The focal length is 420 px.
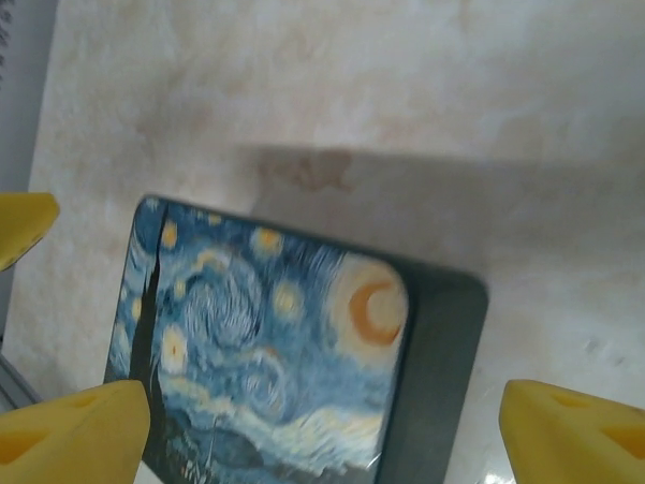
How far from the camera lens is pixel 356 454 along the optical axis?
132mm

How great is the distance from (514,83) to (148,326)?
208 mm

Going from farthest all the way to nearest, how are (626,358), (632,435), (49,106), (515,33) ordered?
1. (49,106)
2. (515,33)
3. (626,358)
4. (632,435)

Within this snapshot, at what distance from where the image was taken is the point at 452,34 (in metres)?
0.205

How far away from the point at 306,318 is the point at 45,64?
67.4 cm

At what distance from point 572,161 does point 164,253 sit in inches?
7.35

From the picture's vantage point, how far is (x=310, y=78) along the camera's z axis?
26.1cm

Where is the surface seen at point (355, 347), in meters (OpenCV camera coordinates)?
(0.011, 0.033, 0.135)

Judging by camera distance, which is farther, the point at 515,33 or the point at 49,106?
the point at 49,106

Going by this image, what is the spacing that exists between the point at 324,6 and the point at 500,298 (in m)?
0.202

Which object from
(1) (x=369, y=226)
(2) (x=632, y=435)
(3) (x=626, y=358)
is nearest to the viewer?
(2) (x=632, y=435)

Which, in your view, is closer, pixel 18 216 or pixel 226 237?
pixel 226 237

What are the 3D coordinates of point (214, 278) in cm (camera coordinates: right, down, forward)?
(-4.7, 1.6, 18.2)

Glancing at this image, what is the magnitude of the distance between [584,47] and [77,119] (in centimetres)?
50.8

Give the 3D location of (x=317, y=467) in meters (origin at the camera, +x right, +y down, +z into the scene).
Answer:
(-0.002, 0.076, 0.141)

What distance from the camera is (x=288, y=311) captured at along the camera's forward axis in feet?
0.505

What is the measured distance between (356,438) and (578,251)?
0.111 m

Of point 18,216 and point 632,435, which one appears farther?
point 18,216

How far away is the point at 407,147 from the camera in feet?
0.706

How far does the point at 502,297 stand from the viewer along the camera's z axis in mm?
180

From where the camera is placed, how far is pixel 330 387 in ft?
0.459

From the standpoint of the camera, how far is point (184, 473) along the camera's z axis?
0.184 meters

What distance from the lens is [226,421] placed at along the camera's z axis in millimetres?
170
